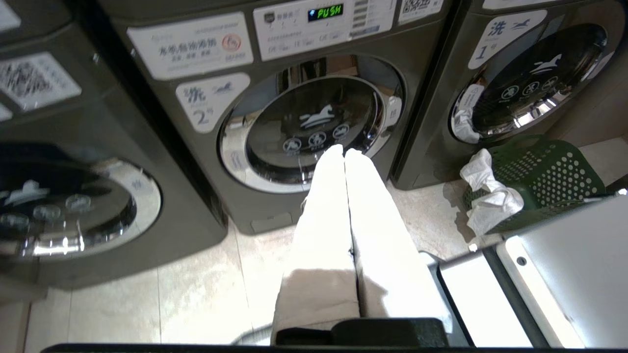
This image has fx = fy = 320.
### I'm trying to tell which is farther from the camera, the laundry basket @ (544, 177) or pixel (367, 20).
The laundry basket @ (544, 177)

